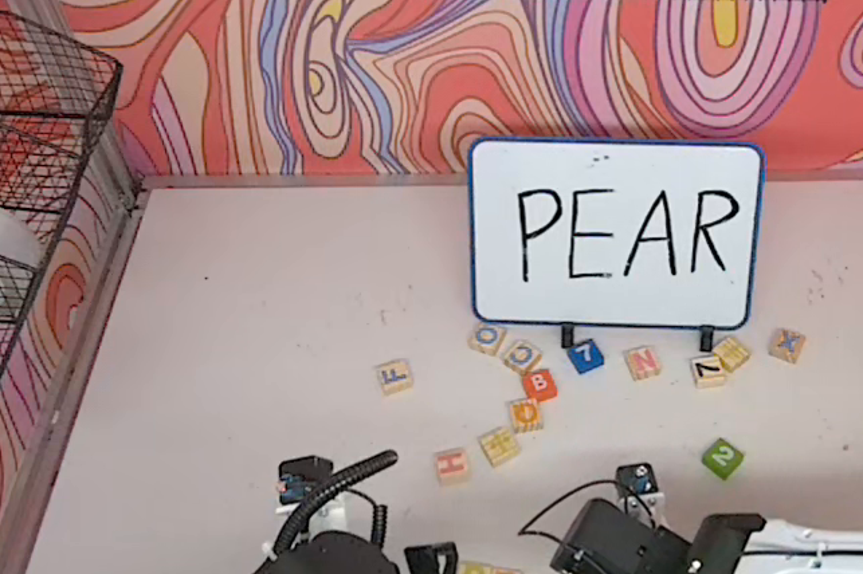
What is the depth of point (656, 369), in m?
1.04
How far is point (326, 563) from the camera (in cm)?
56.5
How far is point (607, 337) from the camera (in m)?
1.06
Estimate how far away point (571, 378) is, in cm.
104.3
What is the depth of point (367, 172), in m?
1.26
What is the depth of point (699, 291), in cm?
103.8
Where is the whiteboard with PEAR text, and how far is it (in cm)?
(567, 234), 102.4 cm
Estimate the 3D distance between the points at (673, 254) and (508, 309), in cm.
18.7
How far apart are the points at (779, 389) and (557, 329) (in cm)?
24.6
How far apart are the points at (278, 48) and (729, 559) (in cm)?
78.7
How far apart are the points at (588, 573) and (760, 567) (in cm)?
13.5
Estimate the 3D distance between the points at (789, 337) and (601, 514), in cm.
43.9
